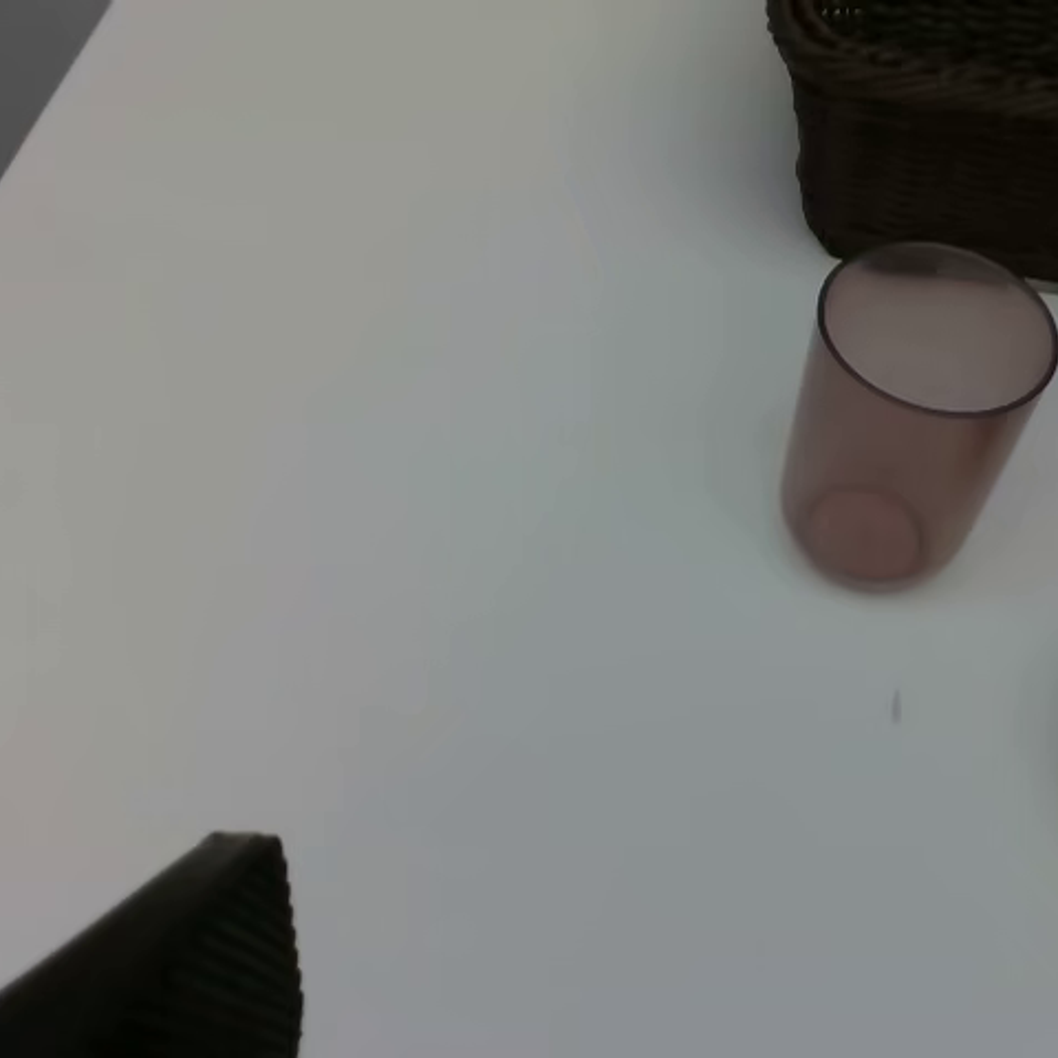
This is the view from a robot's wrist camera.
check: width of the cup < 0.09 m?

Yes.

Okay, and how long is the cup?

0.108 m.

Estimate the camera's range to the cup.

0.351 m.

